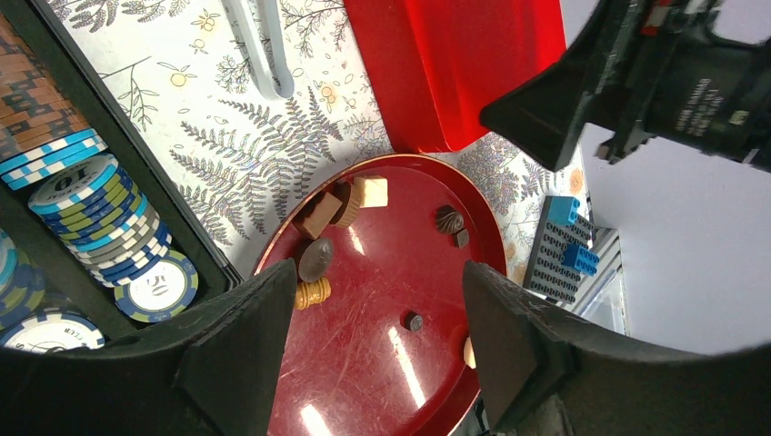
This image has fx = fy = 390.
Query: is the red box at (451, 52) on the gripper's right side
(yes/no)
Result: yes
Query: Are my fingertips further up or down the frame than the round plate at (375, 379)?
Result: up
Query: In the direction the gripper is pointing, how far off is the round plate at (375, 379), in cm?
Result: 4.1
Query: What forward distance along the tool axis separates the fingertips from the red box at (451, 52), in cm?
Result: 19.9
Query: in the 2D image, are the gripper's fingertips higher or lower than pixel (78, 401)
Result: higher
